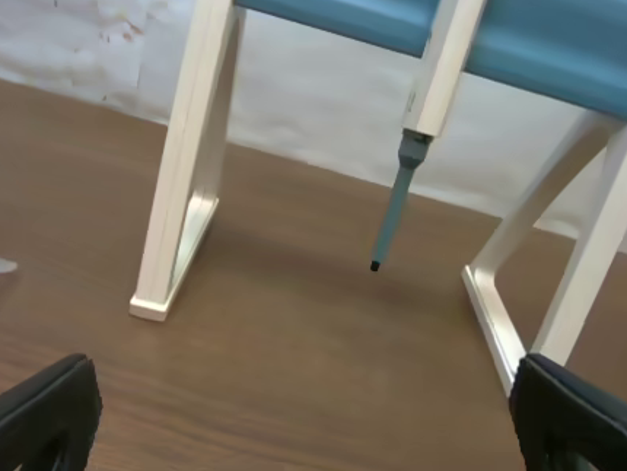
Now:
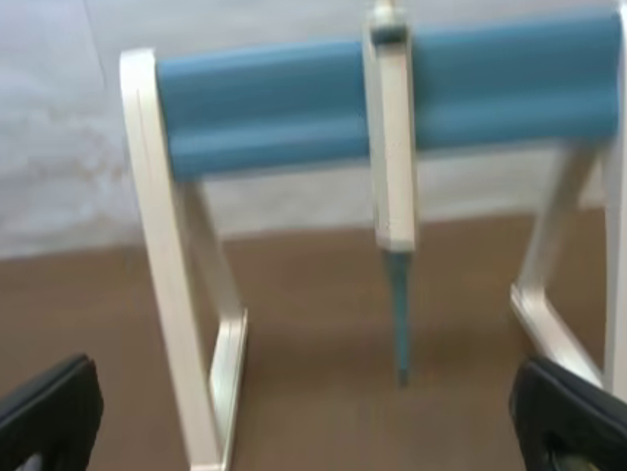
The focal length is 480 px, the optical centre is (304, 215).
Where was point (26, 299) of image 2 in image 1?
out of view
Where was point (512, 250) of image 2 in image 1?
[474, 240]
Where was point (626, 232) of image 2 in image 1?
[609, 210]
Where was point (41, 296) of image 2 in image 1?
[11, 117]
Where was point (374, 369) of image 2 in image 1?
[326, 284]
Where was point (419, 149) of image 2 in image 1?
[467, 62]
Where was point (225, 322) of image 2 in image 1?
[197, 199]
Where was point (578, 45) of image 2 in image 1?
out of view
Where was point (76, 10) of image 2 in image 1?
out of view
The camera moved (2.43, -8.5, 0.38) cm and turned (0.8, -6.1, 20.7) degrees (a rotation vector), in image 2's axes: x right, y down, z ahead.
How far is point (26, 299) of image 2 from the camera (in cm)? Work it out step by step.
In image 1: out of view, so can't triangulate
Depth by eye ~ 55.6 cm
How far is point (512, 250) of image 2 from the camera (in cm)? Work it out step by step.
In image 1: (474, 240)
Lens distortion: small
With the camera's turn undone = (474, 240) rotated by (-0.8, 6.1, -20.7) degrees = (532, 174)
Disparity in y = 174 - 250 = -76 px
Pixels from centre = 174 - 215 = -41 px
Depth = (focal length * move down - pixels from centre * move ahead) / disparity = (480 * (-8.5) - (-41) * 0.38) / (-76) = (-4080 - (-15.58)) / (-76) = -4064.42 / (-76) = 53.5 cm
